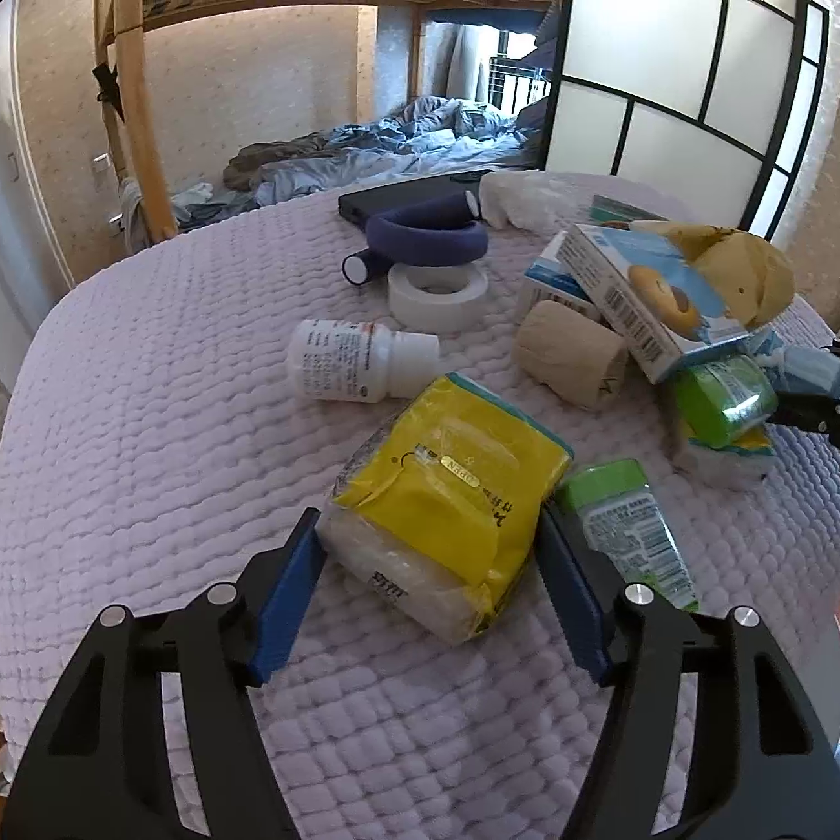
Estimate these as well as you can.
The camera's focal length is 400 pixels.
[request] I need the width of the white pill bottle at pixel (354, 362). Use a full sentence.
[reply] Edge to edge, the white pill bottle at pixel (354, 362) spans 1.2 inches.
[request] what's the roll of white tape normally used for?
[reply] sticking or holding things in place
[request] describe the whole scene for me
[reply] a two-jawed gripper is reaching over a quilted surface scattered with small household and medical-looking items. behind it there's a wooden-framed bed with rumpled bedding, and a black-framed panel screen stands to the right.
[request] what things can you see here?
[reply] a yellow packet, a white bottle, green-capped containers, a roll of white tape, a beige roll, some boxes, a purple curved item and a bed in the background.
[request] I'd like the distance from the camera to the tape roll at pixel (438, 291). Use a full sentence.
[reply] The camera sees the tape roll at pixel (438, 291) at a depth of 7.7 inches.
[request] Could you tell me how long the white pill bottle at pixel (354, 362) is in the real world? Use a full sentence.
[reply] Measured end to end, the white pill bottle at pixel (354, 362) is approximately 2.3 inches.
